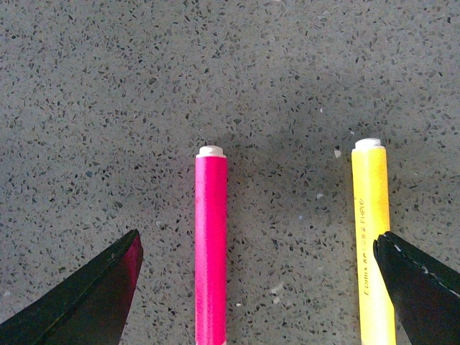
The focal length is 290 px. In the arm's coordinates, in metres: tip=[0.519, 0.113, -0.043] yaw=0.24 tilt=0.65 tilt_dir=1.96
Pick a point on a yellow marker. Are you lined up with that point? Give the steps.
Yellow marker: pixel (369, 154)
Going straight down, the gripper lands at: (255, 230)
Offset right in the image ≈ 0.051 m
Offset up in the image ≈ 0.037 m
Image right, in the arm's axes = (cos(yaw), sin(yaw)) = (cos(0.24), sin(0.24)) = (0.971, 0.238)
Image up, in the arm's axes = (-sin(yaw), cos(yaw)) = (-0.238, 0.971)
Move = offset right × image right + offset up × image up = 0.051 × (0.971, 0.238) + 0.037 × (-0.238, 0.971) = (0.041, 0.048) m
Goal = tip + move = (0.519, 0.113) + (0.041, 0.048) = (0.560, 0.161) m
Distance to move = √(0.041² + 0.048²) = 0.063 m
Lined up (within 0.02 m)? 0.063 ≥ 0.02, so no
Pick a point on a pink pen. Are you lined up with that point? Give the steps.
Pink pen: pixel (211, 161)
Going straight down, the gripper lands at: (255, 230)
Offset right in the image ≈ -0.021 m
Offset up in the image ≈ 0.033 m
Image right, in the arm's axes = (cos(yaw), sin(yaw)) = (cos(0.24), sin(0.24)) = (0.971, 0.238)
Image up, in the arm's axes = (-sin(yaw), cos(yaw)) = (-0.238, 0.971)
Move = offset right × image right + offset up × image up = -0.021 × (0.971, 0.238) + 0.033 × (-0.238, 0.971) = (-0.028, 0.027) m
Goal = tip + move = (0.519, 0.113) + (-0.028, 0.027) = (0.491, 0.140) m
Distance to move = √((-0.028)² + 0.027²) = 0.039 m
Lined up (within 0.02 m)? 0.039 ≥ 0.02, so no
